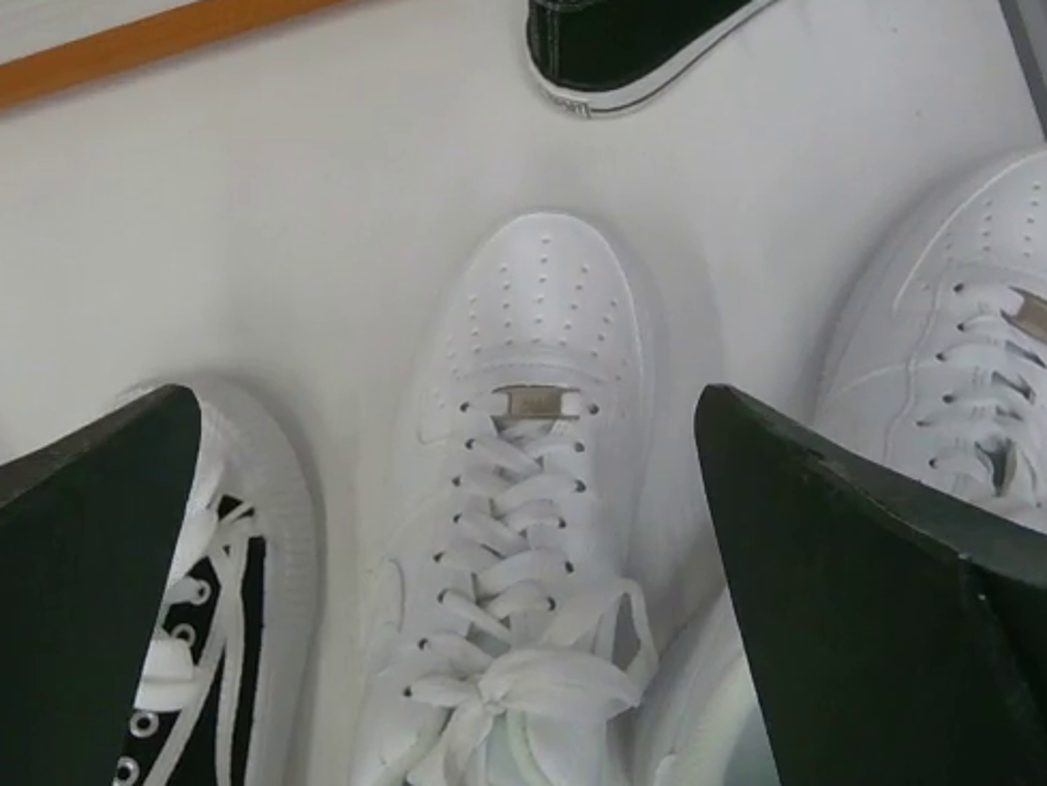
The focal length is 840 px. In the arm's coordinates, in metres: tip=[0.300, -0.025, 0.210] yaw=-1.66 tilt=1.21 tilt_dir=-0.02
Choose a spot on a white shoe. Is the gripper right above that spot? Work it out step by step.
White shoe: at (510, 517)
Going straight down, the gripper lands at: (516, 475)
Gap right in the image ~ -0.001 m
Gap up in the image ~ -0.012 m
Image right, in the arm's axes = (cos(yaw), sin(yaw)) = (cos(-1.66), sin(-1.66)) = (-0.089, -0.996)
Image up, in the arm's axes = (-sin(yaw), cos(yaw)) = (0.996, -0.089)
Move = gap right * image right + gap up * image up = -0.001 * (-0.089, -0.996) + (-0.012) * (0.996, -0.089) = (-0.012, 0.002) m
New position = tip + move = (0.300, -0.025) + (-0.012, 0.002) = (0.288, -0.023) m
Length of the move = sqrt((-0.012)**2 + 0.002**2) = 0.012 m
Lined up (within 0.02 m)? 0.012 < 0.02, so yes
